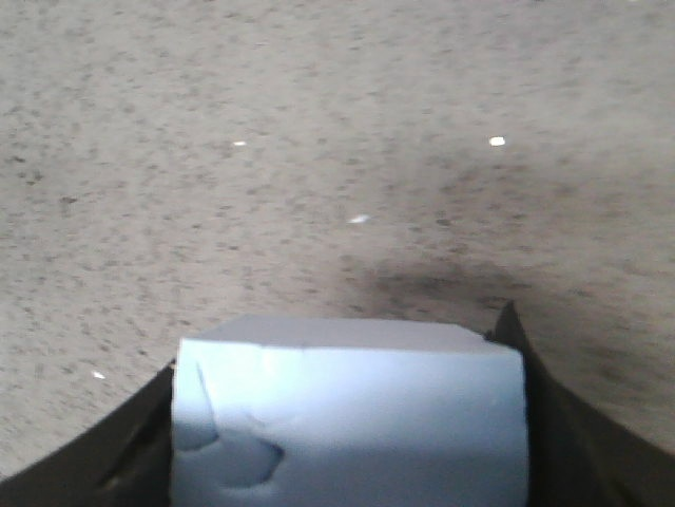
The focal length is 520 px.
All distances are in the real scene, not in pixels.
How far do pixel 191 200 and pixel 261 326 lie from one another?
133 millimetres

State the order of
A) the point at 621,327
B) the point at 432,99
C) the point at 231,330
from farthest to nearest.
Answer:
the point at 432,99
the point at 621,327
the point at 231,330

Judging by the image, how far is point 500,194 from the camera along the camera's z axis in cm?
20.7

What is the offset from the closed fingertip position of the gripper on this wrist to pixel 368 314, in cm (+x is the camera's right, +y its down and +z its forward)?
(1.1, -0.3, 9.0)

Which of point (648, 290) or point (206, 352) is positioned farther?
point (648, 290)

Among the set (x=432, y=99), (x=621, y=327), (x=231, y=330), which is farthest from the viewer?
(x=432, y=99)

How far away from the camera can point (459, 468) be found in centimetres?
8.1

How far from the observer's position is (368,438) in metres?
0.081

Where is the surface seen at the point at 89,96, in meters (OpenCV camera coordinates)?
(-0.112, -0.066, 0.239)

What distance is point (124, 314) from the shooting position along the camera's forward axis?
22.1 cm

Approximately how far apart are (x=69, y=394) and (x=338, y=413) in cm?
18.0

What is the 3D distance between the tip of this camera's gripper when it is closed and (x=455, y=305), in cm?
9.7

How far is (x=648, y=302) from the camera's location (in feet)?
0.636

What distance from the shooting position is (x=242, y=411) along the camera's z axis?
83mm

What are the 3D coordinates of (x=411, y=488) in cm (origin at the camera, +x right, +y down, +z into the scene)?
(1.2, 3.8, 8.0)

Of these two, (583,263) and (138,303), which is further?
(138,303)

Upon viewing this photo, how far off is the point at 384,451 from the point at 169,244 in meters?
0.165

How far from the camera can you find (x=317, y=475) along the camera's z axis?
0.265ft

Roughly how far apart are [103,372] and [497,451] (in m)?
0.185

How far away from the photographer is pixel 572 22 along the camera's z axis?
21.5cm

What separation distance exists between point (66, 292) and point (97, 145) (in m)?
0.066

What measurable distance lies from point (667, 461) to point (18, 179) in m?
0.258

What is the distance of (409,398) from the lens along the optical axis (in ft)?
0.268

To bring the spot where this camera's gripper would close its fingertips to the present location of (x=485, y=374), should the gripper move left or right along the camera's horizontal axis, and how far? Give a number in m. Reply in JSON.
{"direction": "right", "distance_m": 0.021}

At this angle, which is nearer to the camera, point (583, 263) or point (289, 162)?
point (583, 263)

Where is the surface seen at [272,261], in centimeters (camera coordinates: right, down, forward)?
(-2.6, 0.8, 21.5)

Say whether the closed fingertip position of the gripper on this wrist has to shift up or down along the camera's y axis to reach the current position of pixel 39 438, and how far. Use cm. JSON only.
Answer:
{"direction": "down", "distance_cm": 5.0}
